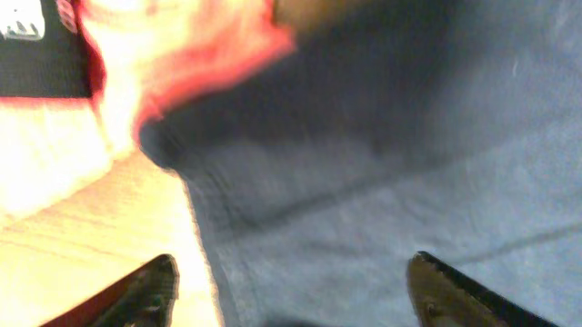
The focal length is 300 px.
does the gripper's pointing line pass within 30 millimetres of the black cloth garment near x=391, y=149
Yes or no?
No
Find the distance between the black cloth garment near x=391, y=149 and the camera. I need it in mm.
134
